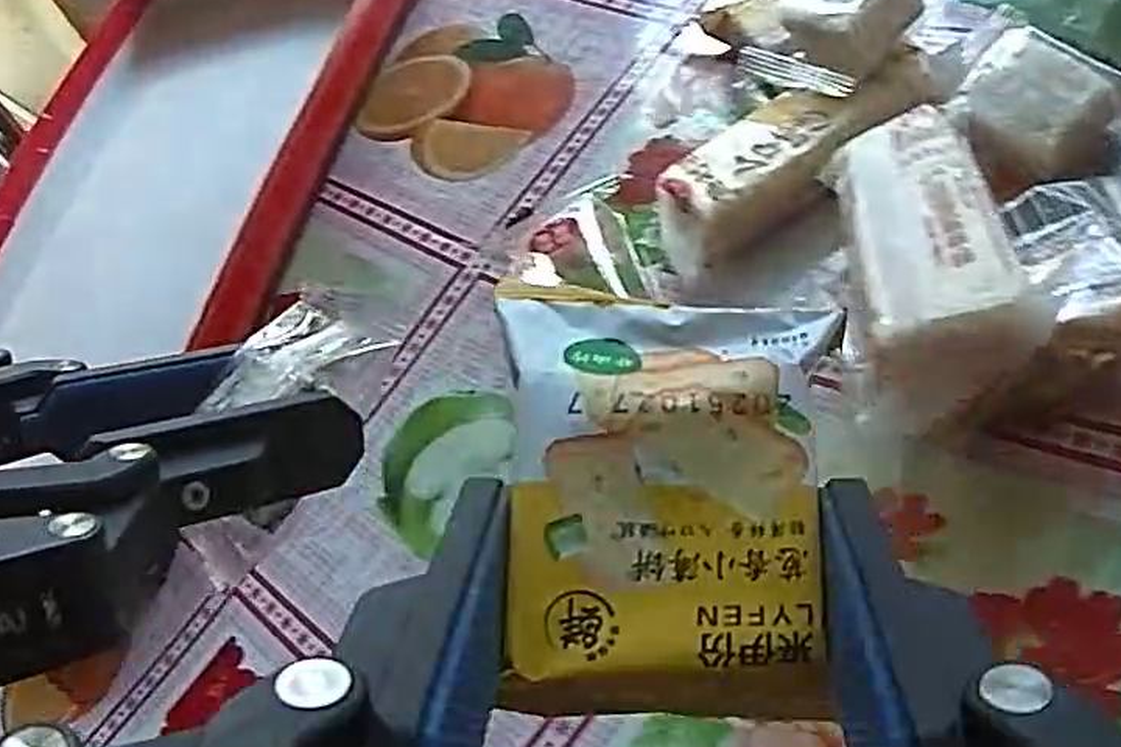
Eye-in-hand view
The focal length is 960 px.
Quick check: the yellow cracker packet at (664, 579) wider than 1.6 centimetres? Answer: yes
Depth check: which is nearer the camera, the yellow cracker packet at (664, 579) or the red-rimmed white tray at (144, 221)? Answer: yellow cracker packet
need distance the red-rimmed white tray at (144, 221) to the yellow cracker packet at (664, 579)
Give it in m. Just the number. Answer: 0.339
